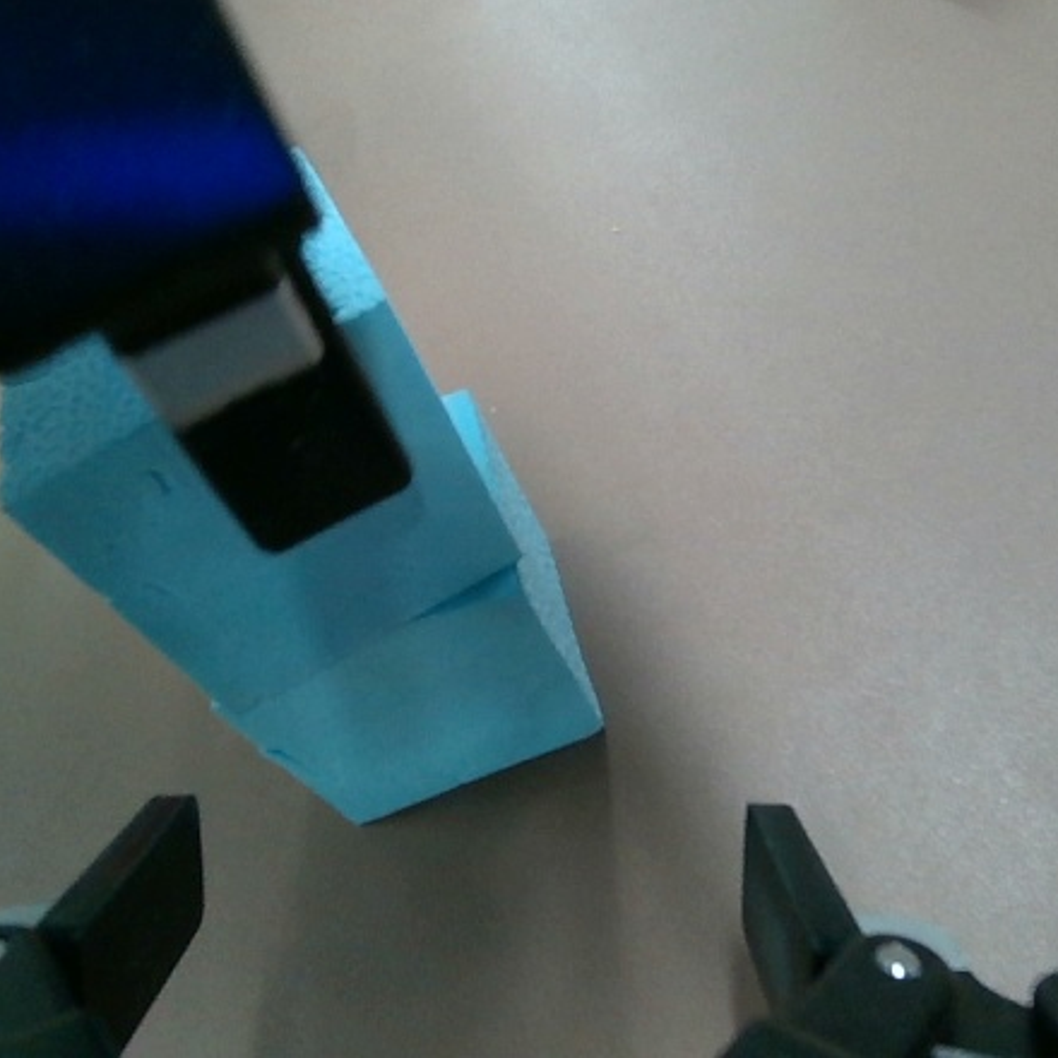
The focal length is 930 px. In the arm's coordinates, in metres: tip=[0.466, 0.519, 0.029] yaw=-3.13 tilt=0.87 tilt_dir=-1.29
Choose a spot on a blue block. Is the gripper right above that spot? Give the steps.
Blue block: at (474, 691)
Where the gripper would land: (549, 891)
Error right in the picture ≈ -0.005 m
Error up in the picture ≈ 0.030 m
Picture right, in the arm's axes = (cos(yaw), sin(yaw)) = (cos(-3.13), sin(-3.13)) = (-1.000, -0.012)
Picture up, in the arm's axes = (-sin(yaw), cos(yaw)) = (0.012, -1.000)
Move = error right · picture right + error up · picture up = -0.005 · (-1.000, -0.012) + 0.030 · (0.012, -1.000) = (0.005, -0.030) m
Target = tip + move = (0.466, 0.519) + (0.005, -0.030) = (0.471, 0.489) m
Length of the move = √(0.005² + (-0.030)²) = 0.030 m
Lined up (within 0.02 m)? 0.030 ≥ 0.02, so no
